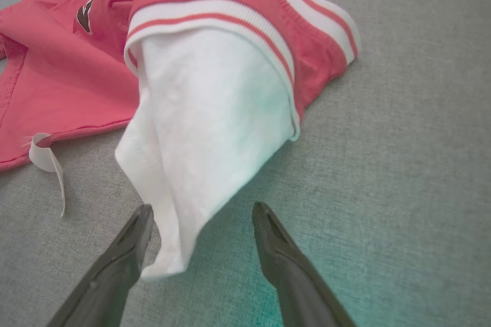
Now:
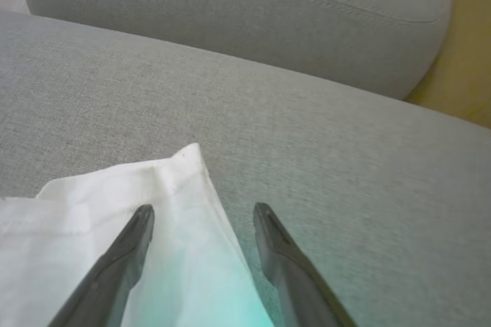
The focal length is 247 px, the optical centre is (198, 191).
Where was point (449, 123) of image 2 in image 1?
out of view
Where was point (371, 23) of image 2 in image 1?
out of view
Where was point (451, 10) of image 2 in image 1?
out of view
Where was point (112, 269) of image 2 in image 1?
on the gripper
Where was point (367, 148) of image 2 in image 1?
out of view
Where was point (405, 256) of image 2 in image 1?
out of view
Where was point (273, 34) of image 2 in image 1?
out of view
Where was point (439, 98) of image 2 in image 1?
out of view
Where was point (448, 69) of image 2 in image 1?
out of view
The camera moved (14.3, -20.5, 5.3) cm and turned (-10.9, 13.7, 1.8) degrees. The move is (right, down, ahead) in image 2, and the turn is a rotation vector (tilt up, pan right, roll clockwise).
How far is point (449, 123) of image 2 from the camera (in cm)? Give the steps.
In image 1: out of view, so can't triangulate
Depth by eye ≈ 16.8 cm
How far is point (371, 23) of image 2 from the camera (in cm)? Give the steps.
In image 1: out of view, so can't triangulate
Depth by eye ≈ 26.0 cm
